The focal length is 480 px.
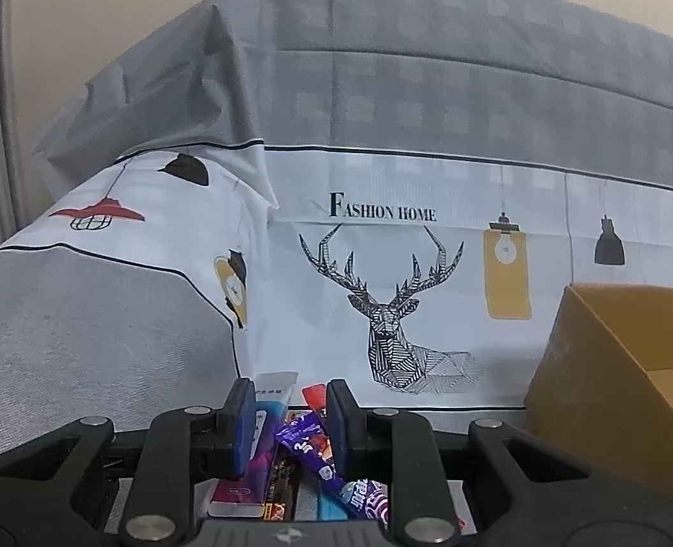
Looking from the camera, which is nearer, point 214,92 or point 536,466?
point 536,466

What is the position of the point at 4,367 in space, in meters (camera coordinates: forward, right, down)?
(0.166, -0.143, 0.041)

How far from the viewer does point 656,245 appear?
58.4cm

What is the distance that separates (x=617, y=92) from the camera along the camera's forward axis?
56.5 cm

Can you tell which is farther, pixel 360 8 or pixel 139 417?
pixel 360 8

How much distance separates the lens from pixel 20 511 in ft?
0.176

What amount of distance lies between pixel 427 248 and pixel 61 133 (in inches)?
19.39

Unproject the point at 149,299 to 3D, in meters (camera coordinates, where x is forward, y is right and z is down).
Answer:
(0.266, -0.111, 0.016)

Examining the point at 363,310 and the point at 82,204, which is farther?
the point at 363,310

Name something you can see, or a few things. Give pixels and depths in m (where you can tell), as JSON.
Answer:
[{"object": "deer-print cover", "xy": [402, 309], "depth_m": 0.523}, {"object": "purple packet", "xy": [325, 462]}]

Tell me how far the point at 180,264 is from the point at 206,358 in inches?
2.90

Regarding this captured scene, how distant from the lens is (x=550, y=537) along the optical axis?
2.15 inches

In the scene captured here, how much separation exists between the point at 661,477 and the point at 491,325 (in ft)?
0.993

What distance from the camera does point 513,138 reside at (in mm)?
565

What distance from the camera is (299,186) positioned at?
543 mm

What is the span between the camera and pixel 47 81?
670 millimetres

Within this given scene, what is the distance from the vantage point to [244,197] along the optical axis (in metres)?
0.507

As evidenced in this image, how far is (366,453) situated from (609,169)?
0.644m
